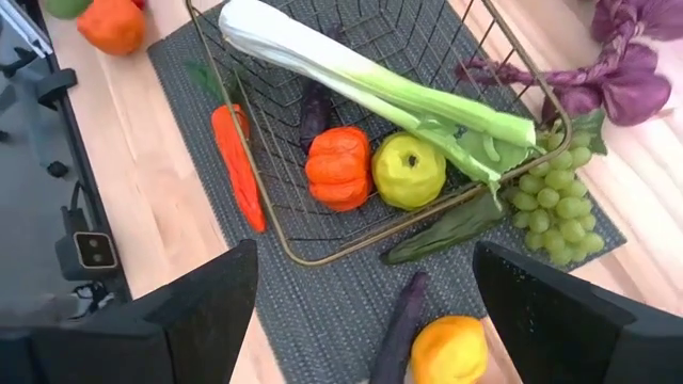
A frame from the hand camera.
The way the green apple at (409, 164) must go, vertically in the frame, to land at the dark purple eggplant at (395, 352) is down.
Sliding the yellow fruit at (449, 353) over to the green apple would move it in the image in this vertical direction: up.
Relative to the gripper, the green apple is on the right.
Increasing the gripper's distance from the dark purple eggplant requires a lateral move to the left.
